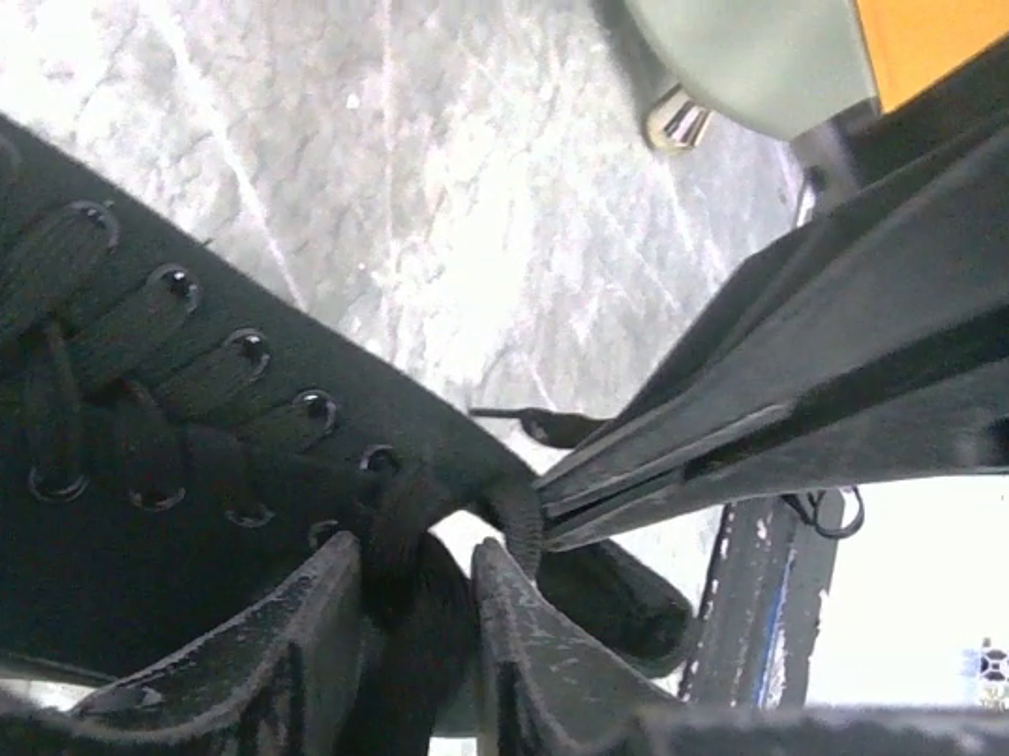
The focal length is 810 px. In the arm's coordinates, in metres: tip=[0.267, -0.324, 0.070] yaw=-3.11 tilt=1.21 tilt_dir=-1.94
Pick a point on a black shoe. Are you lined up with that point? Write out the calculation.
Black shoe: at (17, 441)
Going straight down, the gripper lands at: (416, 550)
Offset right in the picture ≈ -0.063 m
Offset up in the picture ≈ 0.015 m
Picture right, in the arm's axes = (cos(yaw), sin(yaw)) = (cos(-3.11), sin(-3.11)) = (-1.000, -0.032)
Picture up, in the arm's axes = (-sin(yaw), cos(yaw)) = (0.032, -1.000)
Move = offset right × picture right + offset up × picture up = -0.063 × (-1.000, -0.032) + 0.015 × (0.032, -1.000) = (0.063, -0.013) m
New position = tip + move = (0.267, -0.324) + (0.063, -0.013) = (0.330, -0.337) m
Length of the move = √(0.063² + (-0.013)²) = 0.064 m
Lined up (within 0.02 m)? 0.064 ≥ 0.02, so no
